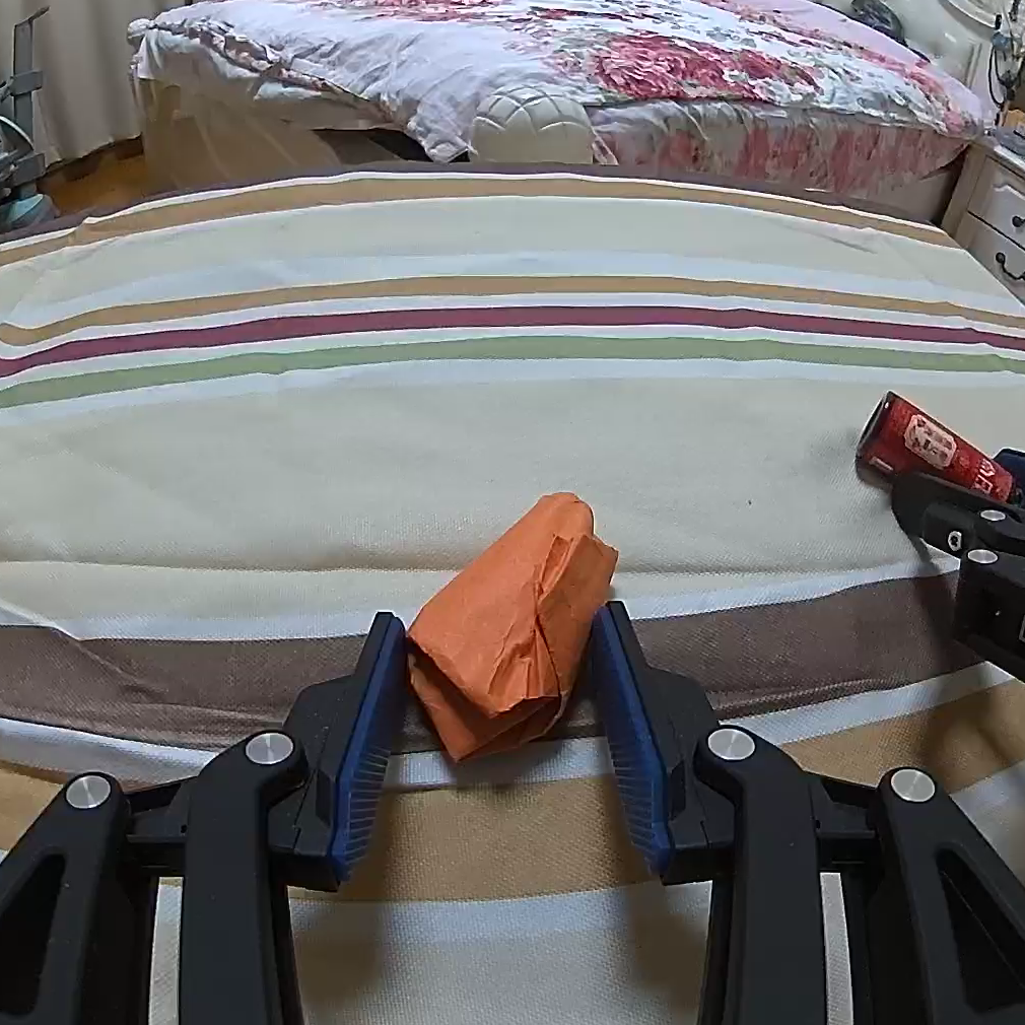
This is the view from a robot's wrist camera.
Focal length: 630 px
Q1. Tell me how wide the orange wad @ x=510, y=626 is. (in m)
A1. around 0.032 m

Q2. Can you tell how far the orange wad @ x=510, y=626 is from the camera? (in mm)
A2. around 112 mm

